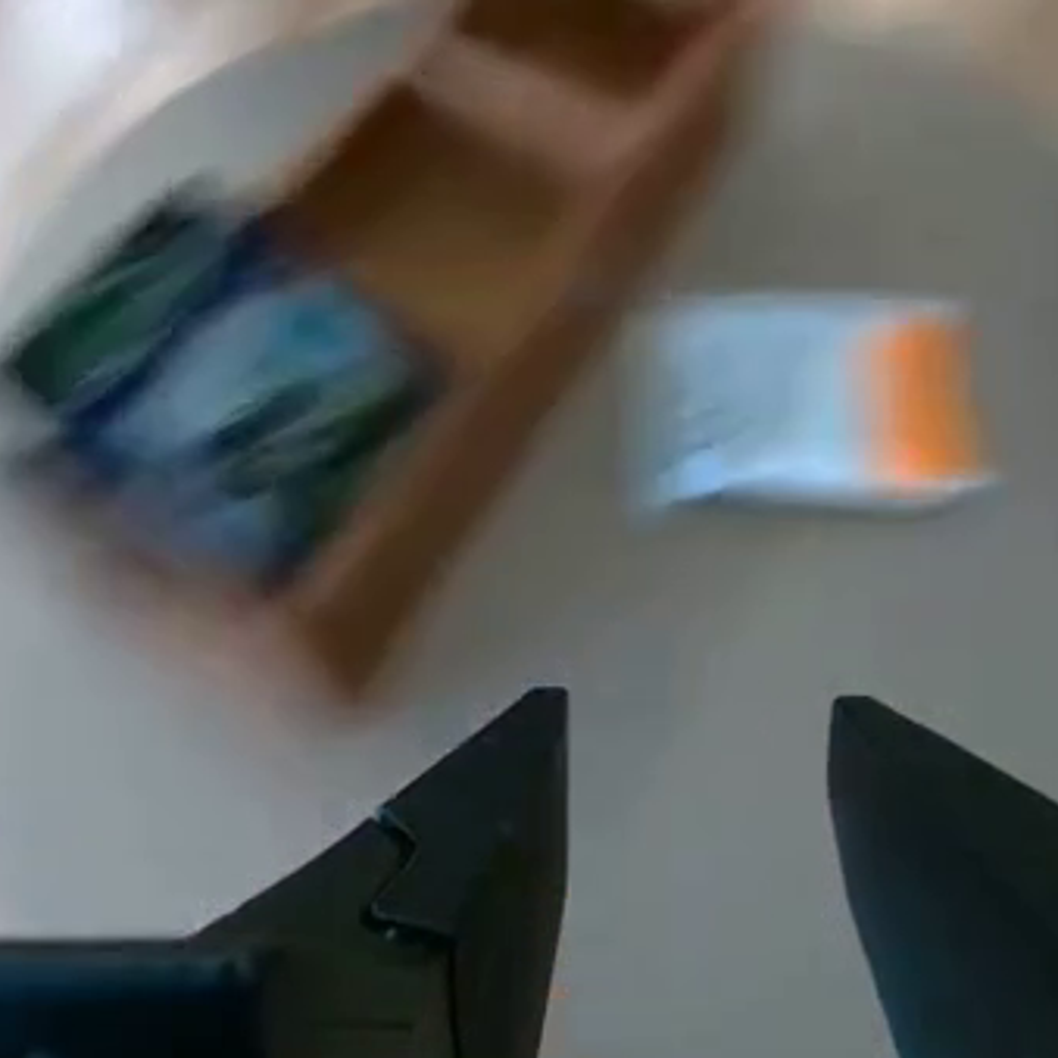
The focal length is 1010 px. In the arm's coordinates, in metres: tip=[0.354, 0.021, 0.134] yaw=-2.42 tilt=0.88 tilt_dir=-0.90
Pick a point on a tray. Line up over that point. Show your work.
Tray: at (469, 220)
Where the gripper would land: (642, 957)
Offset right in the image: about -0.053 m
Offset up in the image: about 0.205 m
Image right, in the arm's axes = (cos(yaw), sin(yaw)) = (cos(-2.42), sin(-2.42)) = (-0.751, -0.661)
Image up, in the arm's axes = (-sin(yaw), cos(yaw)) = (0.661, -0.751)
Move = offset right * image right + offset up * image up = -0.053 * (-0.751, -0.661) + 0.205 * (0.661, -0.751) = (0.175, -0.119) m
New position = tip + move = (0.354, 0.021) + (0.175, -0.119) = (0.529, -0.098) m
Distance to move = sqrt(0.175^2 + (-0.119)^2) = 0.212 m
Already lined up (within 0.02 m)? 0.212 >= 0.02, so no
